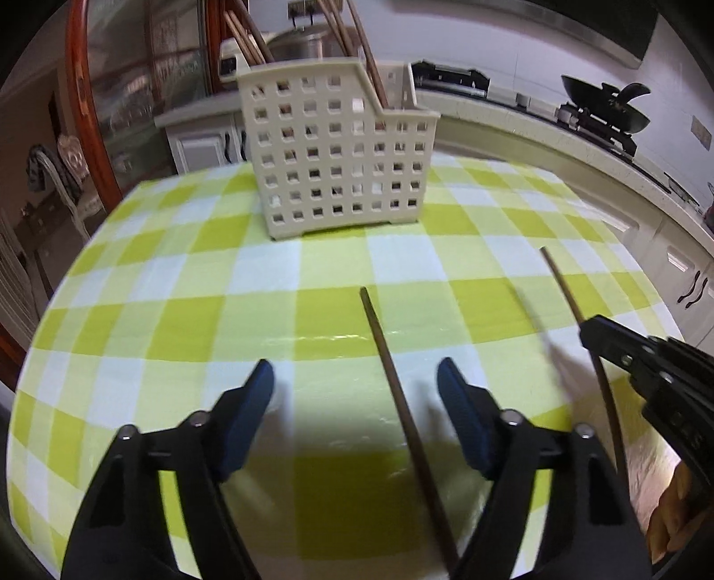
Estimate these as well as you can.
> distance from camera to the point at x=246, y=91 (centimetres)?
roughly 13.3 centimetres
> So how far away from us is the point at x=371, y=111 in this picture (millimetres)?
roughly 164 millimetres
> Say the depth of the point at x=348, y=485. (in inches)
roughly 4.4 inches
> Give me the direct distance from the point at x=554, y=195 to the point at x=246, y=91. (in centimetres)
roughly 43.3 centimetres
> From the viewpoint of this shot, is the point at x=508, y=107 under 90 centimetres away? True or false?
true
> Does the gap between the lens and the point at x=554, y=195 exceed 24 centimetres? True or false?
true
